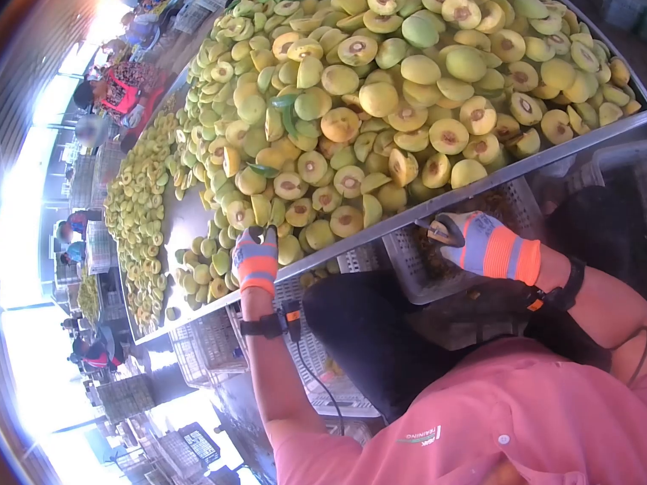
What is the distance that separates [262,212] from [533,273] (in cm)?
45.4

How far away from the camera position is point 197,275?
73.1cm

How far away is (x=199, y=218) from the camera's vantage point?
0.805 m

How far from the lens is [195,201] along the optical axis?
834 millimetres

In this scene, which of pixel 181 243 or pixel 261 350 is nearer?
pixel 261 350

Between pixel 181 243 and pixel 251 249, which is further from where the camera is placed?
pixel 181 243

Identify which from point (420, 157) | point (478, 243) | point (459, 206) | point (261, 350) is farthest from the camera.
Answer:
point (459, 206)

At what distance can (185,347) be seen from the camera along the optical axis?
134.2 centimetres

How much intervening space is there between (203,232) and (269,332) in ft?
1.772

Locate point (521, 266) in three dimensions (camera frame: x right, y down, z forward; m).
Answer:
(0.223, 0.026, 0.234)

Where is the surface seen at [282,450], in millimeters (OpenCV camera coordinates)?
(-66, 271, 263)

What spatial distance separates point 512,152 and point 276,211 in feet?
1.457

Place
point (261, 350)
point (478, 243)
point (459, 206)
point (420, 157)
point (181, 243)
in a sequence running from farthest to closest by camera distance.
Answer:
1. point (181, 243)
2. point (459, 206)
3. point (420, 157)
4. point (261, 350)
5. point (478, 243)

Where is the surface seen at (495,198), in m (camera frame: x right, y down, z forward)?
(0.497, -0.135, 0.638)

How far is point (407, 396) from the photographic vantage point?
0.387m

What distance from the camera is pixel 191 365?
1306mm

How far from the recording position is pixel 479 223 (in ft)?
0.905

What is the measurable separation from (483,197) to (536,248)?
51.3 cm

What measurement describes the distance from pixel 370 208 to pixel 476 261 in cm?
20.1

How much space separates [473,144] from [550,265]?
21.8 centimetres

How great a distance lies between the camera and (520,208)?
51.3 centimetres

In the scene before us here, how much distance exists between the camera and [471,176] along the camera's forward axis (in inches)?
12.21
